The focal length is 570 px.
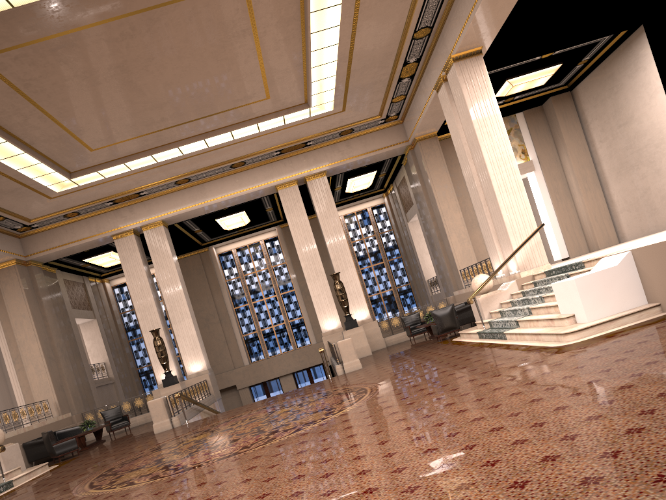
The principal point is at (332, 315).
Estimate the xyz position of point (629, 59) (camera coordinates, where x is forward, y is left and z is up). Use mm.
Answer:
(16023, -8284, 7159)

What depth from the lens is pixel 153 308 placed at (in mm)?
19296

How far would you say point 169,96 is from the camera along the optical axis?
1330 centimetres

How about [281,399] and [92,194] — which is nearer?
[281,399]

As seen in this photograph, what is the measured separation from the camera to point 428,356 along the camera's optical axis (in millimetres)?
12030

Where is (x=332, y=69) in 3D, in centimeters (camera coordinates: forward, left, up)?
(1426, 2, 613)

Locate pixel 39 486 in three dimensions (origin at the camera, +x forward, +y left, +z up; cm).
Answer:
(1064, 545, -317)

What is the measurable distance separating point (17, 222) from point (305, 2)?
11.8 m

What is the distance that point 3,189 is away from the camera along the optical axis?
15289mm

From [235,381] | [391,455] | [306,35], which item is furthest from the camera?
[235,381]

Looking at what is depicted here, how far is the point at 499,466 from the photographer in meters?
3.75

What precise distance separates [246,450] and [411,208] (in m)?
17.3

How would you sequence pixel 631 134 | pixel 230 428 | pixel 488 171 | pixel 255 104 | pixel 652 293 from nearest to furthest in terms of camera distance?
pixel 652 293, pixel 230 428, pixel 488 171, pixel 255 104, pixel 631 134

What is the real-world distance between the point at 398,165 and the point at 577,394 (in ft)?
60.3

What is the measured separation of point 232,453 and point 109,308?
2031 cm

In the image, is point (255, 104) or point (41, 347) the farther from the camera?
point (41, 347)

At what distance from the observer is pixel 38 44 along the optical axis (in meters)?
10.0

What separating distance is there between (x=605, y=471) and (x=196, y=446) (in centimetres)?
746

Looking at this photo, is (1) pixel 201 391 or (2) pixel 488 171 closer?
(2) pixel 488 171

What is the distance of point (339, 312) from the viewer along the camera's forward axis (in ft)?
86.0

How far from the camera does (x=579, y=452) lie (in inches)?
140

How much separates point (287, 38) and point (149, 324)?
10681 millimetres

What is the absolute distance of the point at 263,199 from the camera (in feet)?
70.3
